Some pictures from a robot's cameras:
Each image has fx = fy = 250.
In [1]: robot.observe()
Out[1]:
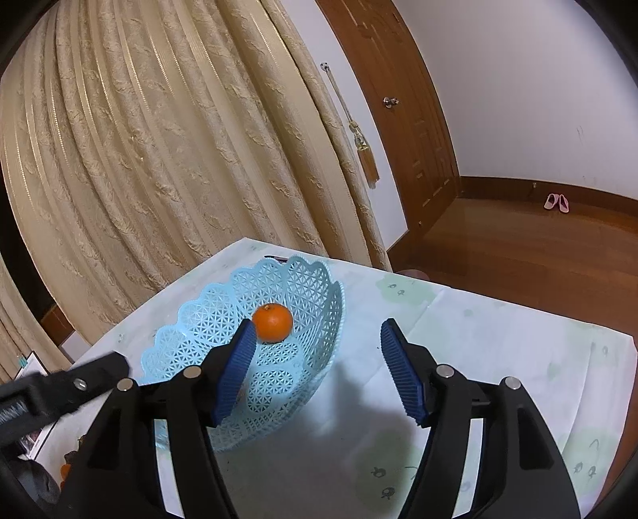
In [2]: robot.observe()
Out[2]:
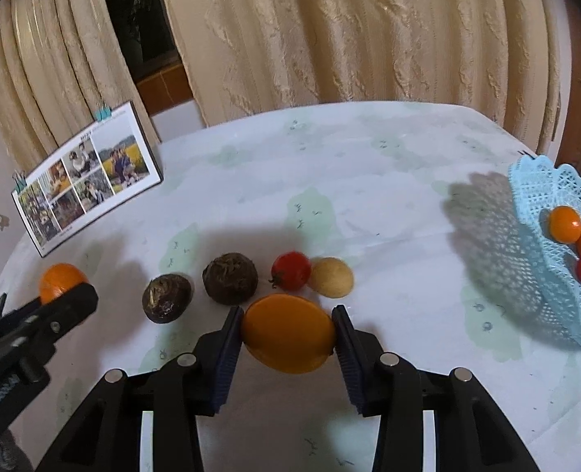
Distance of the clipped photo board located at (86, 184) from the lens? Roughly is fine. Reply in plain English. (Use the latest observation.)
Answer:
29 cm, roughly.
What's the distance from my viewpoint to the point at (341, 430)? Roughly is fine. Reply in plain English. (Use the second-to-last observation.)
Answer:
13 cm from the camera.
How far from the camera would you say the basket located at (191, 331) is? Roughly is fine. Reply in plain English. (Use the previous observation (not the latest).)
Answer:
I'd estimate 24 cm.
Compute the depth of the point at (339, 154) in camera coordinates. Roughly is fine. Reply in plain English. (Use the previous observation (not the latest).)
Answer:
It's roughly 85 cm from the lens.
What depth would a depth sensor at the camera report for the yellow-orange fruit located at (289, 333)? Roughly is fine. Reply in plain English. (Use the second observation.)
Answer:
It's 10 cm away.
